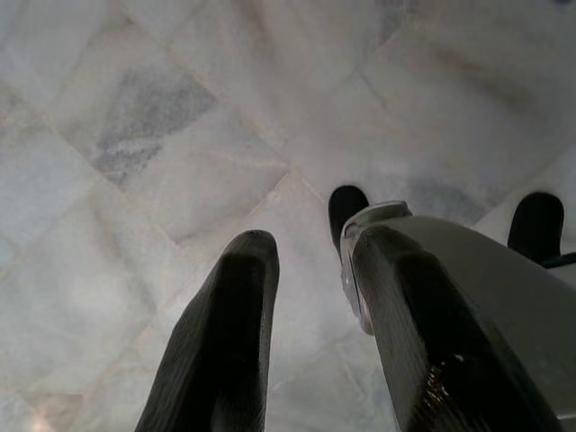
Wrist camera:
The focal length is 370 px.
Query: Camera distance of the point at <541, 183>?
Result: 0.612 metres
Query: Could you estimate how far the point at <320, 323> is from the camera?
Result: 0.670 metres
Query: Tell me how far into the scene the point at <22, 232> sits, measured from the camera.
Result: 0.731 metres
Query: How far off is the point at <94, 272> from whoever took this picture?
Result: 0.716 metres
Query: From this vantage point, how far off is the point at <67, 136>?
Result: 0.703 metres
Query: Quick one: depth of the point at <30, 121>?
Result: 0.711 metres
